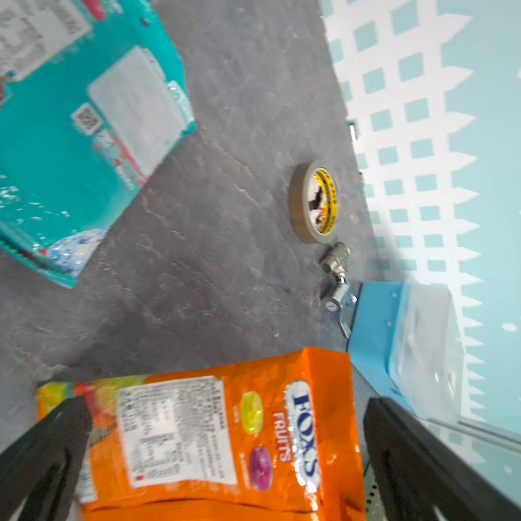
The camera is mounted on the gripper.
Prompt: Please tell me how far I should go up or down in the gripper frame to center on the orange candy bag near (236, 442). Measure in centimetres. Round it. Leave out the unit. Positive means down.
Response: 5

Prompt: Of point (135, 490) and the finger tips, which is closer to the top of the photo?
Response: the finger tips

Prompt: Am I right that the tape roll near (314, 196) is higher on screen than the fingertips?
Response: yes

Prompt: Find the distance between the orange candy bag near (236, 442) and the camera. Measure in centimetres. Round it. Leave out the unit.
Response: 14

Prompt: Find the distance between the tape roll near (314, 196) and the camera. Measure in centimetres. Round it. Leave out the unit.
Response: 38

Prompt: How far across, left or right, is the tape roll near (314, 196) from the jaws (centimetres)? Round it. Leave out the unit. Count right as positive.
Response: 12

